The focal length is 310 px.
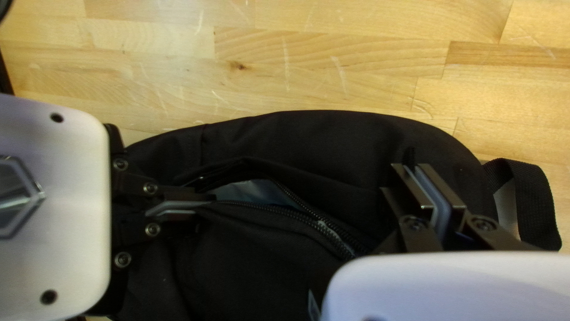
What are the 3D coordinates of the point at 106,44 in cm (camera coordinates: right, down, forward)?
(-18.0, -12.4, 31.7)

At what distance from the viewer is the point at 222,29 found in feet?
0.91

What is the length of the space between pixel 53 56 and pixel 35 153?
27.6cm

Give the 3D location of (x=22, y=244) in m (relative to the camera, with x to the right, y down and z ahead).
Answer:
(-0.100, 0.030, 0.119)

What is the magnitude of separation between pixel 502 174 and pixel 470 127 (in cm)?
4.3

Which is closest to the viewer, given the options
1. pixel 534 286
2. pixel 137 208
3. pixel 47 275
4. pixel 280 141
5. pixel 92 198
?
pixel 534 286

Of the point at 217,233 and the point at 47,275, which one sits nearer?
the point at 47,275

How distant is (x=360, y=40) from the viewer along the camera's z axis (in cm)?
25.0

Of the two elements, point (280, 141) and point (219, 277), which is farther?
point (280, 141)

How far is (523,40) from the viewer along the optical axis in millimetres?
222

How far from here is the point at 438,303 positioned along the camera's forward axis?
0.224 ft

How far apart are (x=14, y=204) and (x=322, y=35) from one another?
0.23 m

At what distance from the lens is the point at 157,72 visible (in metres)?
0.31

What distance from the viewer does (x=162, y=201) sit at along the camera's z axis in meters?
0.19

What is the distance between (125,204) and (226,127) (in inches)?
4.84

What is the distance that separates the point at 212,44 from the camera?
28.5 centimetres

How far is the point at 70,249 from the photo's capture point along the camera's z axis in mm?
129
